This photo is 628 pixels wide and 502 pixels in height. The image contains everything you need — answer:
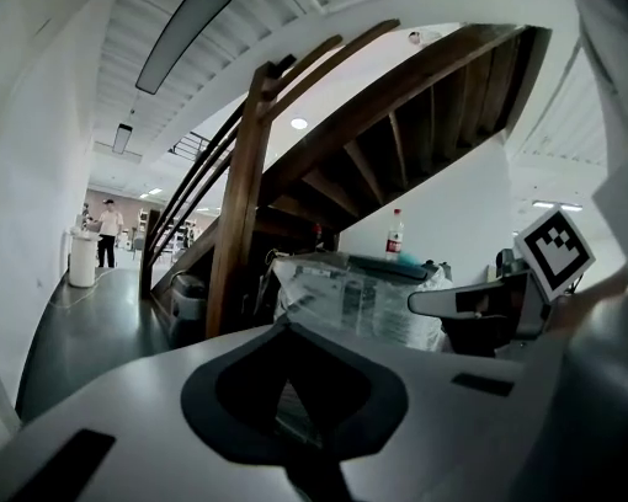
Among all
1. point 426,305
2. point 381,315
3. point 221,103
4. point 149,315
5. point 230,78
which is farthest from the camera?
point 149,315

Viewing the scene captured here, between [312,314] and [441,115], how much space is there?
1468 millimetres

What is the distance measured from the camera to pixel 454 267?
161.0 cm

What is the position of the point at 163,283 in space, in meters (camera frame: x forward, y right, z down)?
(1.753, -1.747, 0.423)

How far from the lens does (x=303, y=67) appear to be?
0.834 metres

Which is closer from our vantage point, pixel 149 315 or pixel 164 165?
pixel 149 315

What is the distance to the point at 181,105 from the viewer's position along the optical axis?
1.480 meters

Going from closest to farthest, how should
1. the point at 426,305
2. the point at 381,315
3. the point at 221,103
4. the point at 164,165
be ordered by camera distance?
the point at 426,305, the point at 381,315, the point at 221,103, the point at 164,165

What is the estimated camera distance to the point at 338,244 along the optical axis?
2121mm

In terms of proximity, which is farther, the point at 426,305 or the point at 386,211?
the point at 386,211

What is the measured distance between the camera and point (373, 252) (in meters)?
1.948

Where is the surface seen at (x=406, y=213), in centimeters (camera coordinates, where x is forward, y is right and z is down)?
(179.0, 93.9, -36.2)

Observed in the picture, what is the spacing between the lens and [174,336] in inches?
44.65

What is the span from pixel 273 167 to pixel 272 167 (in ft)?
0.037

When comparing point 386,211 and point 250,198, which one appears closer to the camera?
point 250,198

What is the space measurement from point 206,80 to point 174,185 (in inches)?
165.11

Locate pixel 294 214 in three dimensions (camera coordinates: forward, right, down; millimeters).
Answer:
(1336, -137, -266)

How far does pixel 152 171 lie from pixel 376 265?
5.242 meters

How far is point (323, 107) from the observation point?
0.995 meters

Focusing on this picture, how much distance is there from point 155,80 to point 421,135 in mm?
2046

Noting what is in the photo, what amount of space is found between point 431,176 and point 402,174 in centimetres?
54.0

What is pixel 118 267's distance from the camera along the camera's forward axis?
2.790m

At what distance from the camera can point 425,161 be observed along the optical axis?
4.557 ft
